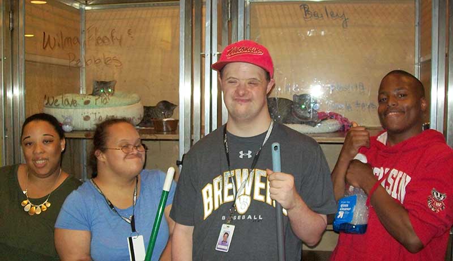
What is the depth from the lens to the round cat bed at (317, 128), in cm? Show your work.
Opposite edges: (290, 127), (339, 122)
Real span across the view ≈ 30.1 cm
Span in the image = √((339 − 290)² + (127 − 122)²) = 49 px
Focal length ≈ 440 px
Depth = focal length × real span ÷ span in the image = 440 × 30.1 ÷ 49 = 270.3 cm
